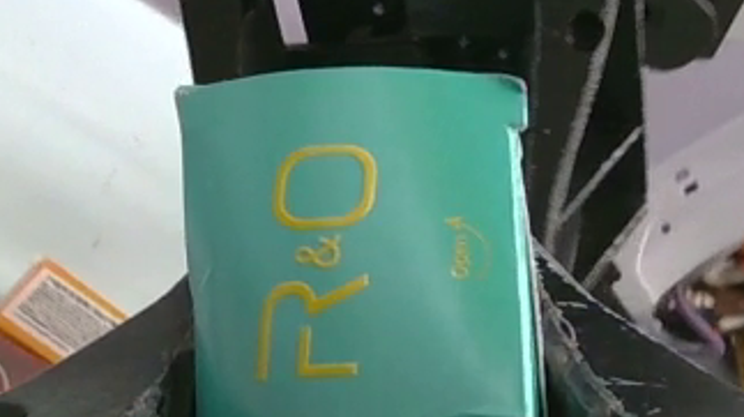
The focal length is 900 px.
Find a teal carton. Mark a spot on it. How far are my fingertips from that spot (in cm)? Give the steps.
Where the fingertips would meet: at (378, 247), depth ~ 14.9 cm
Teal carton: at (360, 236), depth ~ 9.8 cm
Ahead = object depth - fingertip depth = 9.8 - 14.9 = -5.1 cm
Right of the fingertips ~ -0.1 cm
Down from the fingertips ~ -0.7 cm
Distance = sqrt(ahead**2 + right**2 + down**2) = sqrt((-5.1)**2 + (-0.1)**2 + (-0.7)**2) = 5.1 cm
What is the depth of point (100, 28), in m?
0.66
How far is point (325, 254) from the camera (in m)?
0.10
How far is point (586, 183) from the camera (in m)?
0.23
